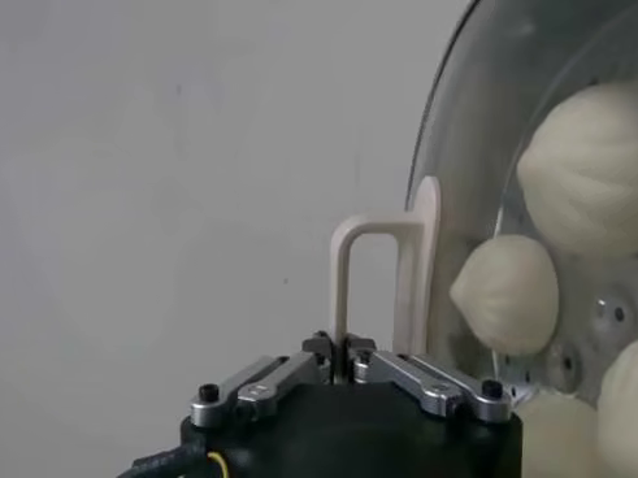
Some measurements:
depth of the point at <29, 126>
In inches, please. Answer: approx. 19.5 in
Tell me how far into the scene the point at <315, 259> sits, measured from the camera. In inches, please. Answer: approx. 21.0 in
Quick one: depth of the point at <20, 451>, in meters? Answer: approx. 0.568 m
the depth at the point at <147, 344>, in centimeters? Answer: approx. 54.9 cm
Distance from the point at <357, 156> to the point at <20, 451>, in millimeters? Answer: approx. 599 mm
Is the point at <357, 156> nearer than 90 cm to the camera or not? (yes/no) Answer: yes
